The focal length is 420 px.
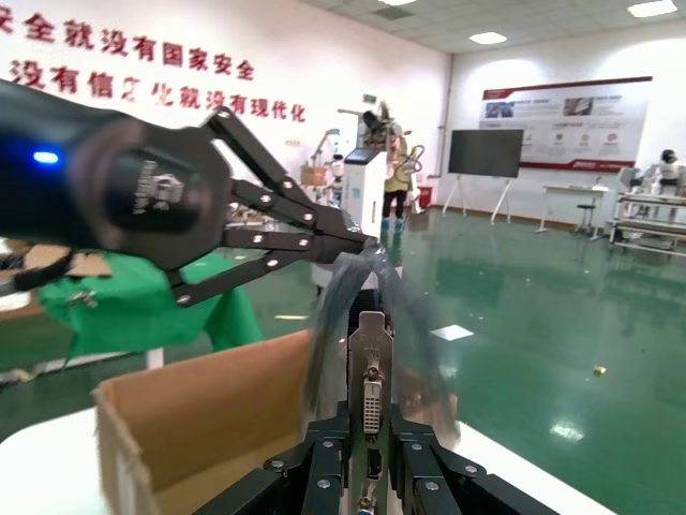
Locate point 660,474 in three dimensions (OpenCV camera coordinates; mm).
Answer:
(1262, 857, 1662)

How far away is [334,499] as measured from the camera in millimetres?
93

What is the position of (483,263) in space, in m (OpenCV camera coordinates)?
(1.493, 0.033, 4.521)

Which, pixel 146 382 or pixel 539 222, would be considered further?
pixel 539 222

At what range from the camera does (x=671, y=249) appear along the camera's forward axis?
511.3 cm

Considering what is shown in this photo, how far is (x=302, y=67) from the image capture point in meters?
5.89

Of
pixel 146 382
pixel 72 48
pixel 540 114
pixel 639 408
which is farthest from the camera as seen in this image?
pixel 540 114

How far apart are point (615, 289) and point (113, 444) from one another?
4.43m

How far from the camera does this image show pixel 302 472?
0.365 ft

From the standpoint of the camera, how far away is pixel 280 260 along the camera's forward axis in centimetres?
23.9

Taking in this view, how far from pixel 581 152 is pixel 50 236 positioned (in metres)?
6.99

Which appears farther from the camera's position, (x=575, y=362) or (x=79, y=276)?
(x=575, y=362)

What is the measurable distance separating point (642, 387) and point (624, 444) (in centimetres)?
61.2

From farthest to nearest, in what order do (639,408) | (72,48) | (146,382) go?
(72,48) → (639,408) → (146,382)

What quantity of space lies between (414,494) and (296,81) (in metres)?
6.38

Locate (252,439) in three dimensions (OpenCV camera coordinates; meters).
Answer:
(-0.131, 0.252, 0.588)

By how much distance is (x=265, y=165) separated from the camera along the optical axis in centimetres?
22.9

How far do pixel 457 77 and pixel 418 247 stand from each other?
3742 millimetres

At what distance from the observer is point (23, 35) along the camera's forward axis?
4.19m

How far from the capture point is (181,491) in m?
0.52

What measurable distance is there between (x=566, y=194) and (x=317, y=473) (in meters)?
6.89

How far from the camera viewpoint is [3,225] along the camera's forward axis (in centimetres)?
18.0

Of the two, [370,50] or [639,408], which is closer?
[639,408]
